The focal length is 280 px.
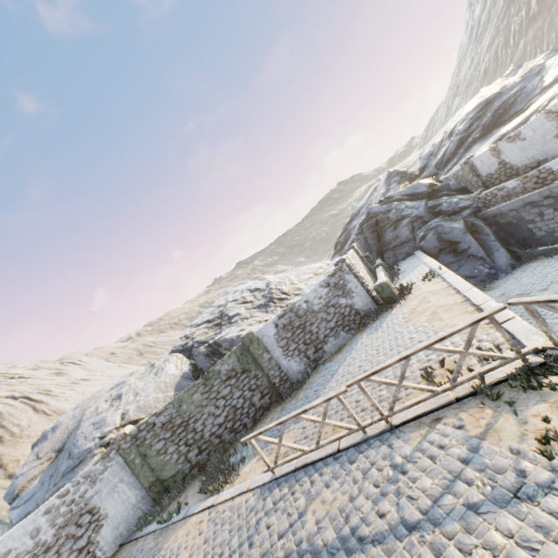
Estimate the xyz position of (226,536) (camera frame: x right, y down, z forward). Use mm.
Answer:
(-1258, 6147, 6656)

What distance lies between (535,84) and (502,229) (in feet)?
49.8

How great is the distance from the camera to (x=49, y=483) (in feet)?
39.9

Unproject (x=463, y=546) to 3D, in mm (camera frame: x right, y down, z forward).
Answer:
(2284, 3309, 3455)

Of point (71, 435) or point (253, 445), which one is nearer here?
point (253, 445)

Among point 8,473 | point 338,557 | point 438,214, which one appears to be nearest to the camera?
point 338,557

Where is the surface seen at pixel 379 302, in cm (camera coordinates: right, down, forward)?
(499, 114, 1382)

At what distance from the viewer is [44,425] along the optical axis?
30.5 meters

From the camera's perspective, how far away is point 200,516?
27.0 feet

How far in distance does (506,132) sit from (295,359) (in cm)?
2191

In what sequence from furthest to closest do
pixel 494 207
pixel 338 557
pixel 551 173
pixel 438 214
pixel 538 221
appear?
pixel 438 214 → pixel 494 207 → pixel 538 221 → pixel 551 173 → pixel 338 557

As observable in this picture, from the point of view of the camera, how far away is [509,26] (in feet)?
260

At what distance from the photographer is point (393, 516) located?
4.36 meters

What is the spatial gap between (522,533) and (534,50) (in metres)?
110

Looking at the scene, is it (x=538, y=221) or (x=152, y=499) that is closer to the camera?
(x=152, y=499)

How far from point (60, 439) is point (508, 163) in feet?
93.6

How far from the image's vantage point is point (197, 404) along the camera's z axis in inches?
461

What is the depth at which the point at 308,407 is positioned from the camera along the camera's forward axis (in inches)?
265

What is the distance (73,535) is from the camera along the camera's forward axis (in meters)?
9.87

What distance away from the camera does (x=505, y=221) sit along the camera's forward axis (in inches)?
640

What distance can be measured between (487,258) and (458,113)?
70.5ft

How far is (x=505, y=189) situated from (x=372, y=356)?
42.8ft

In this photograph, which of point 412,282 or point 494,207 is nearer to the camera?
point 412,282
